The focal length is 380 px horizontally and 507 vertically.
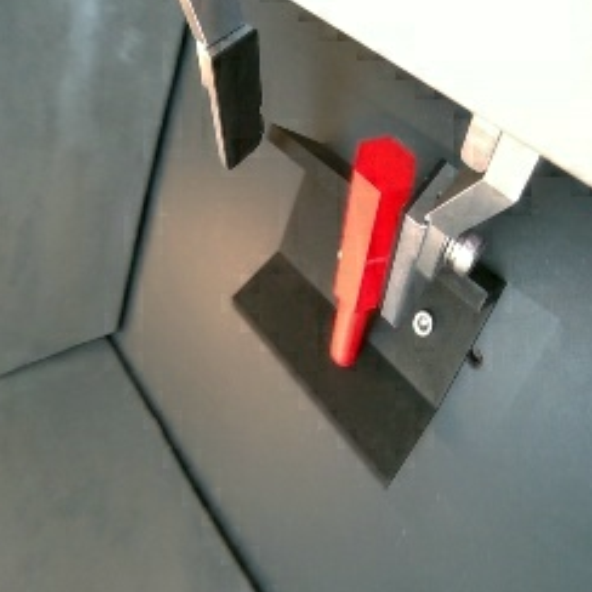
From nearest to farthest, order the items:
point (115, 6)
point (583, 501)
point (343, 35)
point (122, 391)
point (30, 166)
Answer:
point (583, 501) < point (343, 35) < point (115, 6) < point (30, 166) < point (122, 391)

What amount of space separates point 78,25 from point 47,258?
0.157 m

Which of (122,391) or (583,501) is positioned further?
(122,391)

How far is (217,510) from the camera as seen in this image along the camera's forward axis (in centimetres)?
31.1

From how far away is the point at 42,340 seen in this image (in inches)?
14.67

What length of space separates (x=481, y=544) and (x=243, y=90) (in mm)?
198

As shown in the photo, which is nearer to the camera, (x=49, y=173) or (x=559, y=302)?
(x=559, y=302)

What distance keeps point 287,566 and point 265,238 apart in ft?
0.576

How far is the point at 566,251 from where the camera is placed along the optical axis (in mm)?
164

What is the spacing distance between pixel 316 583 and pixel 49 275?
309 mm

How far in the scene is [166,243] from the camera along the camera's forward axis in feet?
1.082

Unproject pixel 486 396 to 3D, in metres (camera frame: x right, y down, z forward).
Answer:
(0.094, 0.037, 0.186)

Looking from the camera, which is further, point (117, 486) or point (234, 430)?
point (117, 486)

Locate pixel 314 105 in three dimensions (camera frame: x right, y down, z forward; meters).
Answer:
(0.011, -0.089, 0.234)

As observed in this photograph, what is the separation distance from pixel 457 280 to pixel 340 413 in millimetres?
81

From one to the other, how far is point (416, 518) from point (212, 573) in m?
0.166

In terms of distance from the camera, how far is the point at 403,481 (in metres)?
0.214

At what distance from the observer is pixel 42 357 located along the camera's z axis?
380 mm

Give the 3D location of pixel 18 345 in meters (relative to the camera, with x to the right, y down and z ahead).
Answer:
(-0.279, 0.038, 0.373)

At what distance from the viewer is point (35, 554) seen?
0.308 meters

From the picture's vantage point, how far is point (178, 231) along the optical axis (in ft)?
1.045

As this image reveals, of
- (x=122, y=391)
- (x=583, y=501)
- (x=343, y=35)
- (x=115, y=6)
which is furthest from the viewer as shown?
(x=122, y=391)

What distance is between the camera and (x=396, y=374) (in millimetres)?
204
